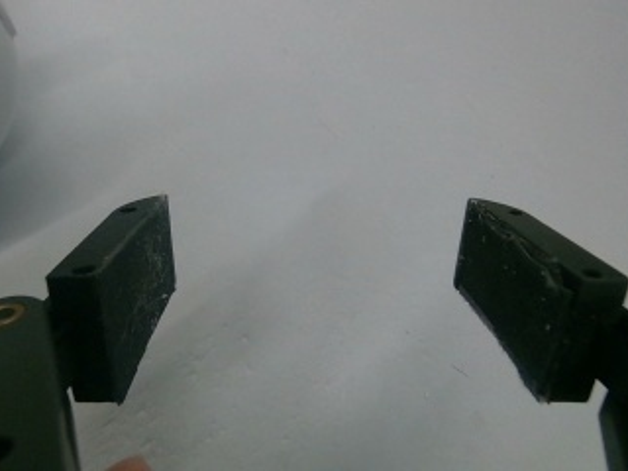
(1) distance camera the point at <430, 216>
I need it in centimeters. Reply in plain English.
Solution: In camera coordinates, the point at <430, 216> has a depth of 17.4 cm.
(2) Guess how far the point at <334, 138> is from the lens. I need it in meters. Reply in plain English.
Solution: Measured from the camera, the point at <334, 138> is 0.180 m away.
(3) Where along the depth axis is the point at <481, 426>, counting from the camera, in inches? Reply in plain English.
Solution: Along the camera's viewing axis, the point at <481, 426> is 5.6 in out.
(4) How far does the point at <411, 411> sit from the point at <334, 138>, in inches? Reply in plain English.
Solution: The point at <334, 138> and the point at <411, 411> sit about 4.3 in from each other.
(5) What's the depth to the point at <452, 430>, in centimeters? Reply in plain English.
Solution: The point at <452, 430> lies at roughly 13.9 cm from the camera.
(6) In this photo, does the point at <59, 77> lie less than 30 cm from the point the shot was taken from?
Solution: yes
